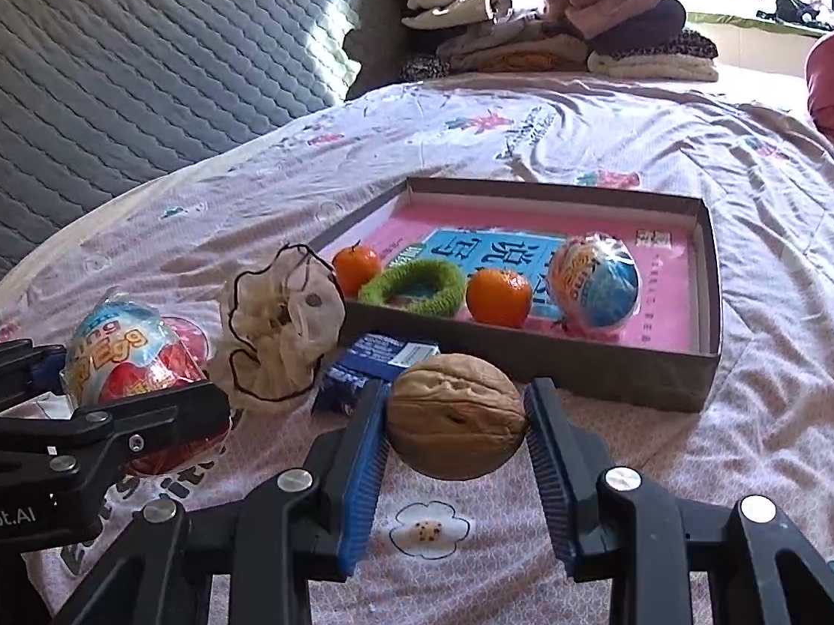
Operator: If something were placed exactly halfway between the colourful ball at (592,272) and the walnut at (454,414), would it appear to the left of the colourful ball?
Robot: Yes.
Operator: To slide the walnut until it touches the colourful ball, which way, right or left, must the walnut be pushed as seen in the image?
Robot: Right.
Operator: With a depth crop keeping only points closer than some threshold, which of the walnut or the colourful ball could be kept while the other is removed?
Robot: The walnut.
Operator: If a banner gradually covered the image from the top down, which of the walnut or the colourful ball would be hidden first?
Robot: The colourful ball.
